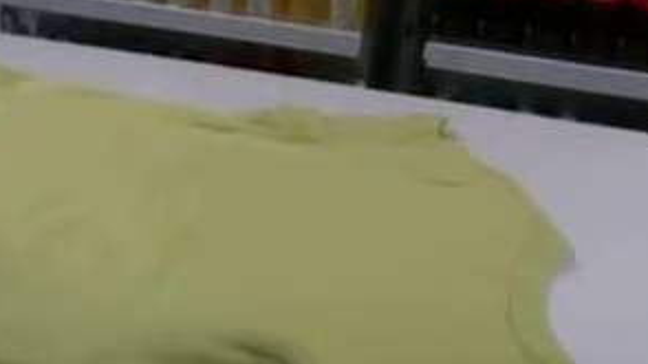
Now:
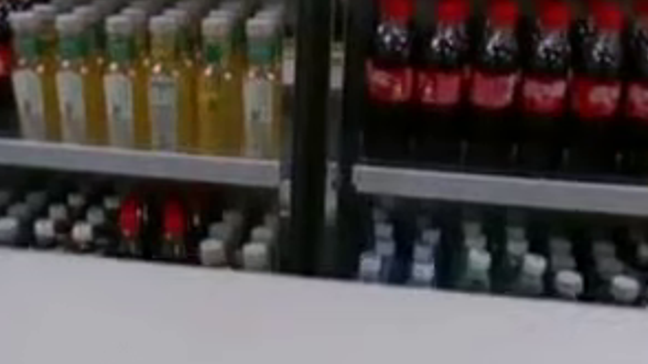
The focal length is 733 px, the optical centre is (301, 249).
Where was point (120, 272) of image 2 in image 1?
[243, 78]
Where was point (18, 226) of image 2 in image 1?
hidden
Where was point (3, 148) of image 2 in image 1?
[113, 6]
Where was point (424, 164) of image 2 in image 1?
[490, 44]
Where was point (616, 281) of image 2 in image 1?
out of view
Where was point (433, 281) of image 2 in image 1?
hidden
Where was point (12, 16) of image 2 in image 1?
out of view
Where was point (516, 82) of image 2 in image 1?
out of view
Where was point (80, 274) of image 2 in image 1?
[212, 77]
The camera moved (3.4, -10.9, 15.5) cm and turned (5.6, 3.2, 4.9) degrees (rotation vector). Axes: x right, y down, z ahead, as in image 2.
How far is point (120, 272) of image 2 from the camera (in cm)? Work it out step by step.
In image 1: (243, 78)
Lens distortion: small
Corrected for the turn = (243, 78) rotated by (-5.6, -3.2, -4.9) degrees = (192, 158)
Shift in y = 158 - 272 = -114 px
Pixels from centre = 158 - 249 = -91 px
Depth = (focal length * move down - pixels from centre * move ahead) / shift = (733 * (-10.9) - (-91) * 15.5) / (-114) = (-7989.7 - (-1410.5)) / (-114) = -6579.2 / (-114) = 57.7 cm
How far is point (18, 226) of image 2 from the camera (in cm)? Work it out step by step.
In image 1: hidden, so can't triangulate
Estimated depth ~ 122.3 cm
